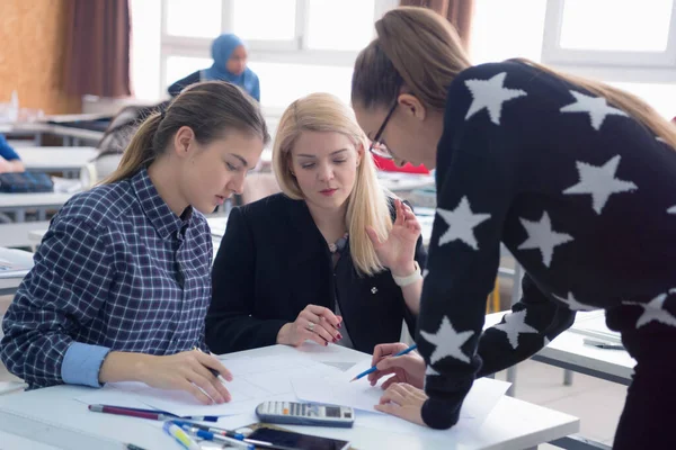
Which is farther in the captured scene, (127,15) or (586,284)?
(127,15)

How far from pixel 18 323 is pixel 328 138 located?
0.80 meters

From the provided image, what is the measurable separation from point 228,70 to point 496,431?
4675 mm

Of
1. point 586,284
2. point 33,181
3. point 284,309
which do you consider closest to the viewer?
point 586,284

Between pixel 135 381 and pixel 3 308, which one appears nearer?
pixel 135 381

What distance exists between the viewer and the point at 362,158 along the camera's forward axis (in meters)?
1.88

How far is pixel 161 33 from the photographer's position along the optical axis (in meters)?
7.14

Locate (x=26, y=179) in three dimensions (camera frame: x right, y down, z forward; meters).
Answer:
(-1.27, -0.19, 3.27)

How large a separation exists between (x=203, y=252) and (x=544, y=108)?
34.5 inches

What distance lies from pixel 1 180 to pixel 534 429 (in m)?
2.63

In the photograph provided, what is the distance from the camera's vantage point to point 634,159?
957 mm

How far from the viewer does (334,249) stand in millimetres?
1889

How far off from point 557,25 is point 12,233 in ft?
10.6

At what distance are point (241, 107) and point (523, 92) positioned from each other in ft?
2.29

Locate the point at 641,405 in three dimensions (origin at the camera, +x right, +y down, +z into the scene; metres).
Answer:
(0.36, 0.22, 0.96)

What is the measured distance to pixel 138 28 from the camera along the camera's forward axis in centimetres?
741

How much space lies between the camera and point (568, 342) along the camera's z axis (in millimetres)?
1711

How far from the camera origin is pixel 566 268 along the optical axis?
99 cm

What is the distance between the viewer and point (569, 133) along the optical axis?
3.17 feet

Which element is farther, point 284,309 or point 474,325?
point 284,309

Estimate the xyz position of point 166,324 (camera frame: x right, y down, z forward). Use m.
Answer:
(-0.32, 0.19, 1.49)

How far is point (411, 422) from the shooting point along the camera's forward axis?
1179 millimetres

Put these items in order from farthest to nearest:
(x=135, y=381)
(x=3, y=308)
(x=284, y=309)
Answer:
(x=3, y=308) → (x=284, y=309) → (x=135, y=381)
